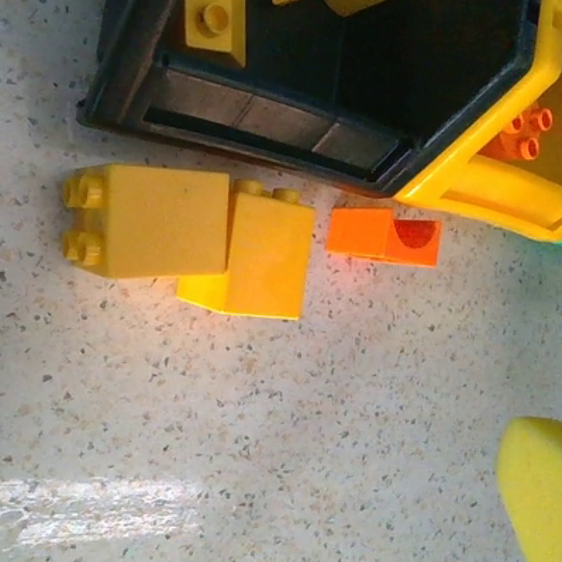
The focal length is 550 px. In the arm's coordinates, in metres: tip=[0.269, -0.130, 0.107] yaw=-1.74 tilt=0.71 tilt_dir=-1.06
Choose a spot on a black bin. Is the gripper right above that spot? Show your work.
Black bin: at (247, 123)
Spot straight below the gripper: (59, 336)
Offset right in the picture ~ 0.045 m
Offset up in the picture ~ 0.067 m
Picture right, in the arm's axes = (cos(yaw), sin(yaw)) = (cos(-1.74), sin(-1.74)) = (-0.168, -0.986)
Picture up, in the arm's axes = (-sin(yaw), cos(yaw)) = (0.986, -0.168)
Move = offset right * picture right + offset up * picture up = 0.045 * (-0.168, -0.986) + 0.067 * (0.986, -0.168) = (0.059, -0.056) m
New position = tip + move = (0.269, -0.130) + (0.059, -0.056) = (0.328, -0.186) m
Length of the move = sqrt(0.059**2 + (-0.056)**2) = 0.081 m
Lined up (within 0.02 m)? 0.081 >= 0.02, so no
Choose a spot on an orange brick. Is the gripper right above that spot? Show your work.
Orange brick: at (383, 235)
Spot straight below the gripper: (59, 336)
Offset right in the picture ~ 0.112 m
Offset up in the picture ~ 0.031 m
Picture right, in the arm's axes = (cos(yaw), sin(yaw)) = (cos(-1.74), sin(-1.74)) = (-0.168, -0.986)
Picture up, in the arm's axes = (-sin(yaw), cos(yaw)) = (0.986, -0.168)
Move = offset right * picture right + offset up * picture up = 0.112 * (-0.168, -0.986) + 0.031 * (0.986, -0.168) = (0.012, -0.116) m
New position = tip + move = (0.269, -0.130) + (0.012, -0.116) = (0.281, -0.246) m
Length of the move = sqrt(0.012**2 + (-0.116)**2) = 0.117 m
Lined up (within 0.02 m)? 0.117 >= 0.02, so no
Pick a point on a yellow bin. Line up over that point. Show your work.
Yellow bin: at (500, 186)
Spot straight below the gripper: (59, 336)
Offset right in the picture ~ 0.164 m
Offset up in the picture ~ 0.050 m
Picture right, in the arm's axes = (cos(yaw), sin(yaw)) = (cos(-1.74), sin(-1.74)) = (-0.168, -0.986)
Picture up, in the arm's axes = (-sin(yaw), cos(yaw)) = (0.986, -0.168)
Move = offset right * picture right + offset up * picture up = 0.164 * (-0.168, -0.986) + 0.050 * (0.986, -0.168) = (0.022, -0.170) m
New position = tip + move = (0.269, -0.130) + (0.022, -0.170) = (0.291, -0.300) m
Length of the move = sqrt(0.022**2 + (-0.170)**2) = 0.171 m
Lined up before moving (within 0.02 m)? 0.171 >= 0.02, so no
